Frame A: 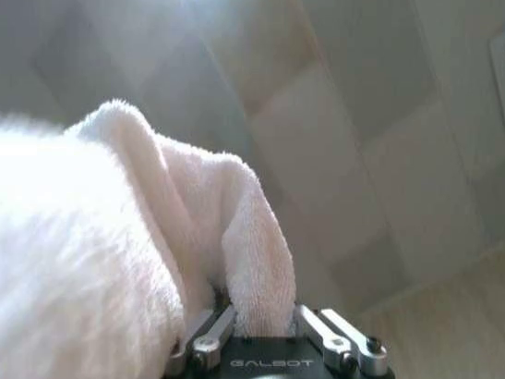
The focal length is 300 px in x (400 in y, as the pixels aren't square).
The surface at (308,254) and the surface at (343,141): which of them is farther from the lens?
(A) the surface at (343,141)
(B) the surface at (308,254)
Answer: B
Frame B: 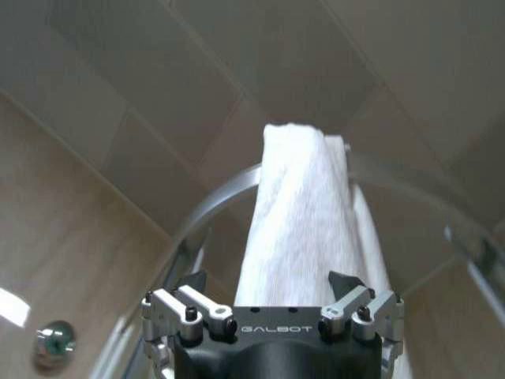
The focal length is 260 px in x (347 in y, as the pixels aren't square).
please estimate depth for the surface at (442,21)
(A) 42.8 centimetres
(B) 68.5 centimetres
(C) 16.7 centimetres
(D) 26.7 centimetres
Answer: B
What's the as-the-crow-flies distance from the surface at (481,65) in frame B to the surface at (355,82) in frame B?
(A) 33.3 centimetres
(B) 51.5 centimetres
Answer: A
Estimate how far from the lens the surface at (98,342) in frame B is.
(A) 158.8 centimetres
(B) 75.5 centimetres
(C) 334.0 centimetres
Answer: B
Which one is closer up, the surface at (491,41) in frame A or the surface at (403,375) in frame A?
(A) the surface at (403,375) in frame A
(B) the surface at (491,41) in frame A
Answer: B
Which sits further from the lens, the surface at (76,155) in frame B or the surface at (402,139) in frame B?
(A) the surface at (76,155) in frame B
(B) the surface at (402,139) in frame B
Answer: A
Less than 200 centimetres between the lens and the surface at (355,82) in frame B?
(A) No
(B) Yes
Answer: B
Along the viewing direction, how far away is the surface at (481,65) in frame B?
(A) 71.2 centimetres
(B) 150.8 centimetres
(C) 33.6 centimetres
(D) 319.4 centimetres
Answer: A
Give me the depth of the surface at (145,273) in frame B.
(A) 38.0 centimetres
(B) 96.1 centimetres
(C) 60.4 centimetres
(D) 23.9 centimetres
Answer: B
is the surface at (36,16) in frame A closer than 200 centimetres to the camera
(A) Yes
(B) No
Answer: A
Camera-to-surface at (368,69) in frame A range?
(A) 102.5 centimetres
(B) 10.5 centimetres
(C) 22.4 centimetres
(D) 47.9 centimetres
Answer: A
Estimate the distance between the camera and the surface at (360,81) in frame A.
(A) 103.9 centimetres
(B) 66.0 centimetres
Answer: A
